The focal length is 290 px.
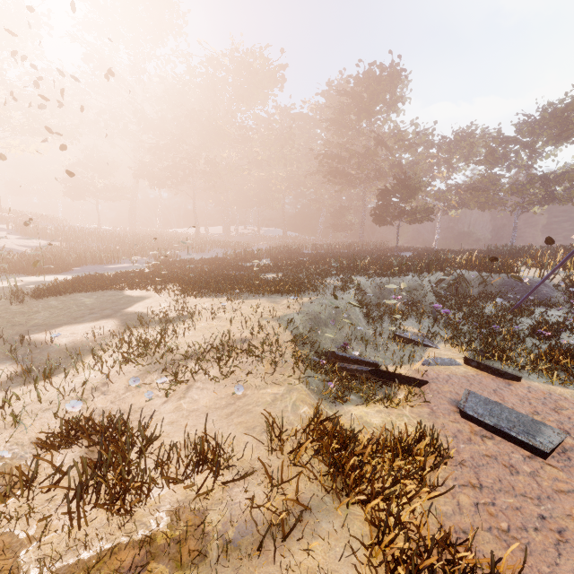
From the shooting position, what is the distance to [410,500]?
346 cm

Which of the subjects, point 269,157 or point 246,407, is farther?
point 269,157

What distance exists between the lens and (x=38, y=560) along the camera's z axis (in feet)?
8.81

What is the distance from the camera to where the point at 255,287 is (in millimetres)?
12219

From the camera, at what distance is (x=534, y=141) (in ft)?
114

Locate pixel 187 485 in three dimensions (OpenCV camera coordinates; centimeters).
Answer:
(-115, 230, 332)

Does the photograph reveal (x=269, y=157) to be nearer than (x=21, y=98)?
No

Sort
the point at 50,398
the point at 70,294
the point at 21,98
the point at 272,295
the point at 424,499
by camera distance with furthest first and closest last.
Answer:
1. the point at 21,98
2. the point at 70,294
3. the point at 272,295
4. the point at 50,398
5. the point at 424,499

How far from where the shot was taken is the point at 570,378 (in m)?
6.67

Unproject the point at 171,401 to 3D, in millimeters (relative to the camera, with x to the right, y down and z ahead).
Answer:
(-2270, 2252, 5652)

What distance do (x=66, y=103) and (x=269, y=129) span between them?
3019 cm

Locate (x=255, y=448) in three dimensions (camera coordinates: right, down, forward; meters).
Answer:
(-0.47, 2.41, 4.27)

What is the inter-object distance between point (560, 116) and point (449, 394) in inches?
1769

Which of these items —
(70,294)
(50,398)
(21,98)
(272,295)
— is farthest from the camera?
(21,98)

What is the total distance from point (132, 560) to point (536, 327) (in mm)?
12000

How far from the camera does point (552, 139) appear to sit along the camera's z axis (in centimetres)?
3622

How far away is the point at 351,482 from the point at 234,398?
286cm

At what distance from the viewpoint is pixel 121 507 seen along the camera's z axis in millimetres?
3229

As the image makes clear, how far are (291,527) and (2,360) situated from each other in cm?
820

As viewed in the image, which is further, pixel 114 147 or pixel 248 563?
pixel 114 147

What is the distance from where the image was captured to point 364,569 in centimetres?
277

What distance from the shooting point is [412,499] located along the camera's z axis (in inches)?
136

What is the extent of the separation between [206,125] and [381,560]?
179 feet
